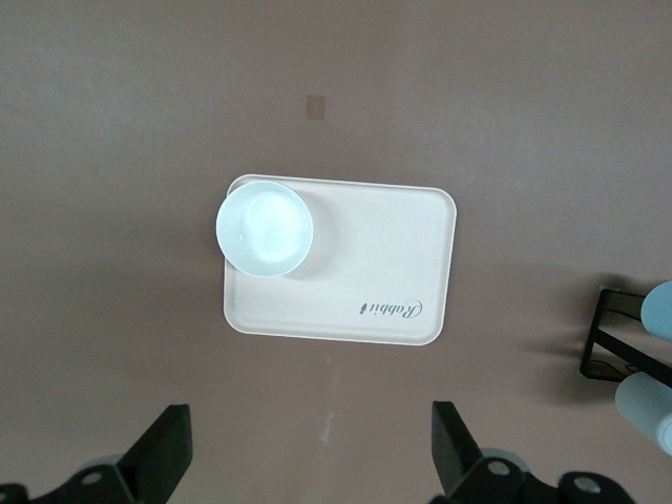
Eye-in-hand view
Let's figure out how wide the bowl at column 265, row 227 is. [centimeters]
11.9 cm
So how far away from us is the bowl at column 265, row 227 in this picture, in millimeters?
541 mm
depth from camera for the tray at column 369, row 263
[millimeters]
562 mm
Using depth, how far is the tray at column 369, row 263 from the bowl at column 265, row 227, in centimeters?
14.9 cm
